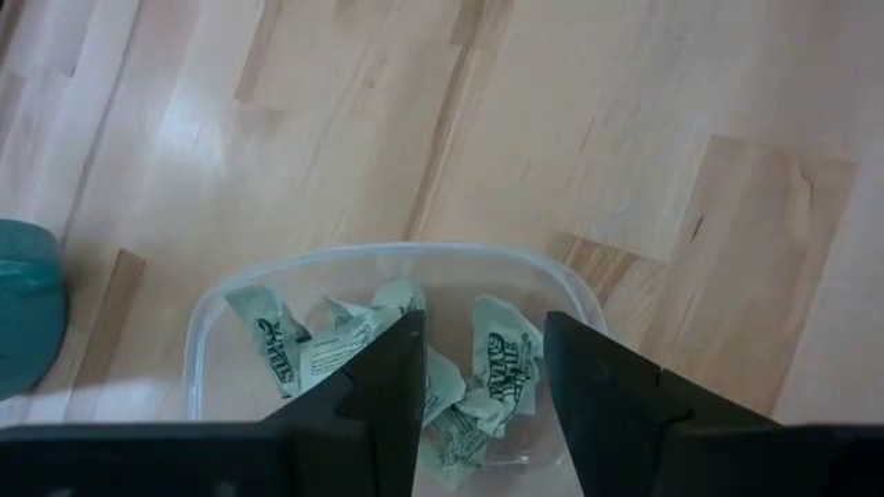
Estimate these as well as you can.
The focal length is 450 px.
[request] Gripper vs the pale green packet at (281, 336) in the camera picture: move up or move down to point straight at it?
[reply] down
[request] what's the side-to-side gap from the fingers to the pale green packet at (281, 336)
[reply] left: 2.9in
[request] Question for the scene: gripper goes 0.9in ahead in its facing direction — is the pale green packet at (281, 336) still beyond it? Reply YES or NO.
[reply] YES
